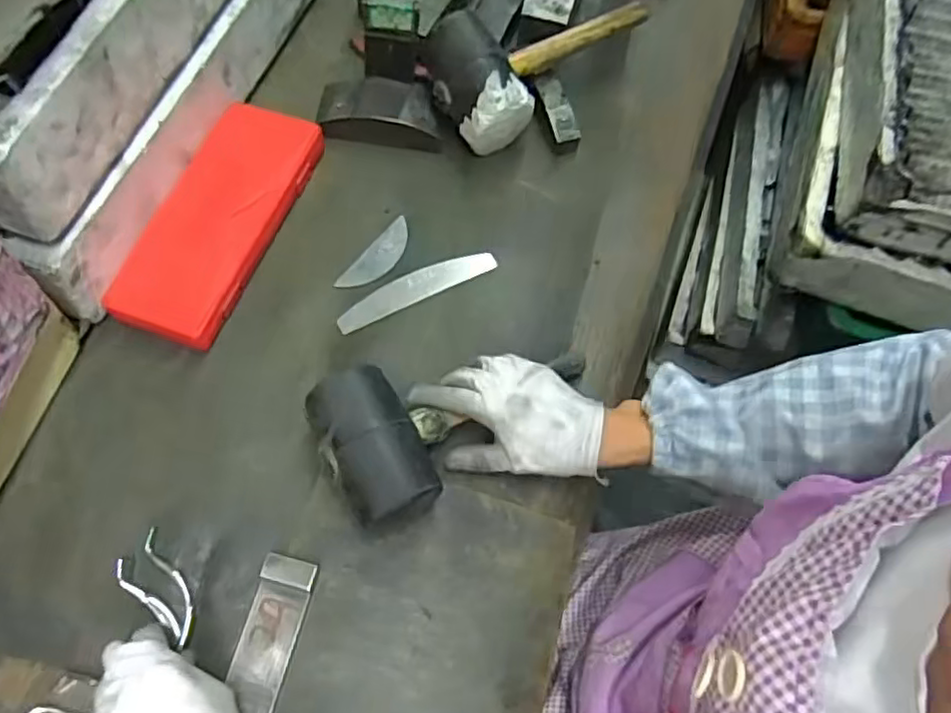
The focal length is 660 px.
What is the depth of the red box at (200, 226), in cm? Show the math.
Opposite edges: (278, 112), (148, 332)
Physical size ≈ 23.5 cm
Apparent size = √((278 - 148)² + (332 - 112)²) = 256 px
Depth = focal length · physical size / apparent size = 660 · 23.5 / 256 = 60.6 cm
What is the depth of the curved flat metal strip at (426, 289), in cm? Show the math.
Opposite edges: (336, 323), (491, 253)
Physical size ≈ 15.5 cm
Apparent size = √((491 - 336)² + (323 - 253)²) = 170 px
Depth = focal length · physical size / apparent size = 660 · 15.5 / 170 = 60.2 cm
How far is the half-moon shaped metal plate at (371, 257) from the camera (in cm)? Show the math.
Opposite edges: (335, 288), (405, 218)
Physical size ≈ 9.4 cm
Apparent size = √((405 - 335)² + (288 - 218)²) = 99 px
Depth = focal length · physical size / apparent size = 660 · 9.4 / 99 = 62.7 cm
